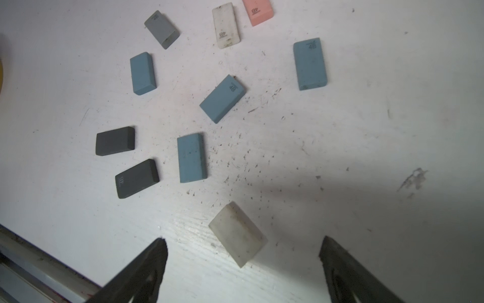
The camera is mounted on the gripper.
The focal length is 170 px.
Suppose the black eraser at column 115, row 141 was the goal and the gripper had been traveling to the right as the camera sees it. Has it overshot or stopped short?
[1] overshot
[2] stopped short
[1]
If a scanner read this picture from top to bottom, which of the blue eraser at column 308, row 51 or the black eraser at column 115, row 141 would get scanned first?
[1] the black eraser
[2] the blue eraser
[2]
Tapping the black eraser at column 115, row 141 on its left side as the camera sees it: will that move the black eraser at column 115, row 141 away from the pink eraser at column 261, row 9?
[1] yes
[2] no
[2]
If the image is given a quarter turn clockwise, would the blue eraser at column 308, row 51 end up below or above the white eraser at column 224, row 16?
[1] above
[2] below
[2]
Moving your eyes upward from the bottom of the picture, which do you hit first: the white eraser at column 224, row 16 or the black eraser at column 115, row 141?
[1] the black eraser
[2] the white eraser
[1]
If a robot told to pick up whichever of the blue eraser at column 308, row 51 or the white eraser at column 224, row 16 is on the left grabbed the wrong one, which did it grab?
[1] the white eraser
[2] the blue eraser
[2]
